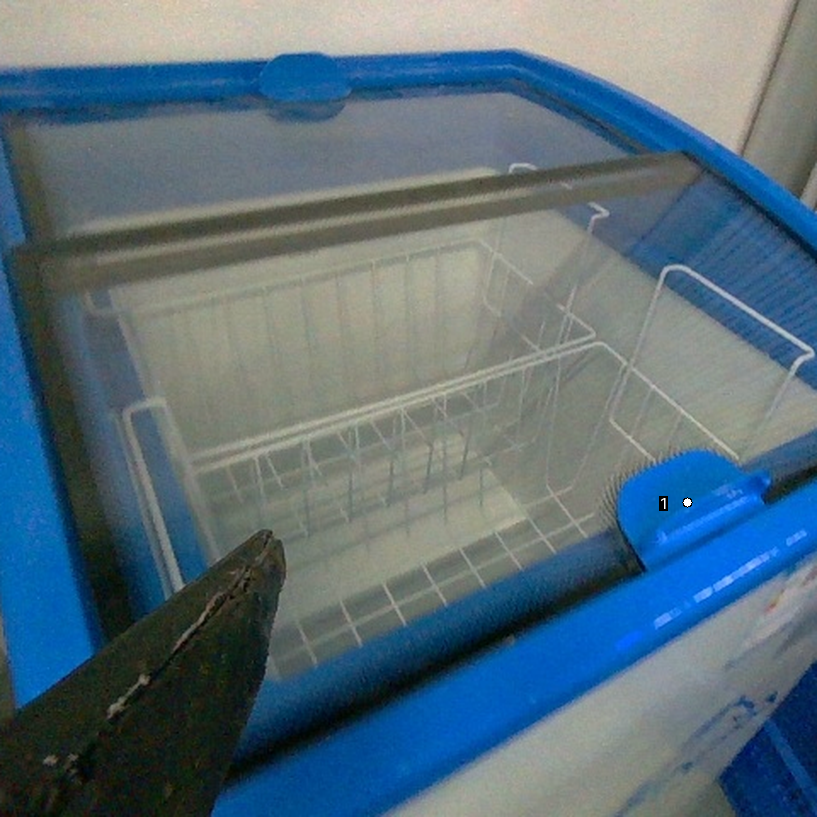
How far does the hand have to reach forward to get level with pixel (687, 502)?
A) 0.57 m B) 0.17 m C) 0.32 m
B)
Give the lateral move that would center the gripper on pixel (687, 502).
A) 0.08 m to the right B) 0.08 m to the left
A)
